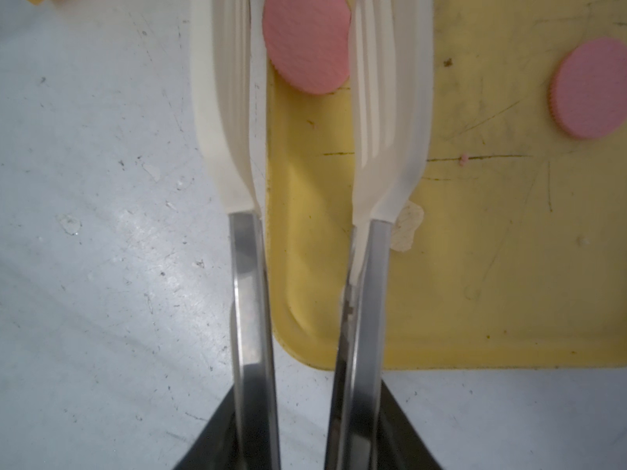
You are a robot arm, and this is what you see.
Is the gripper currently to the right of the yellow tray at (513, 284), so that it must move left? no
Does the pink cookie at (307, 44) lie closer than 50 mm to the tips of the claw? no
distance camera the yellow tray at (513, 284)
A rough figure will do. 141 mm
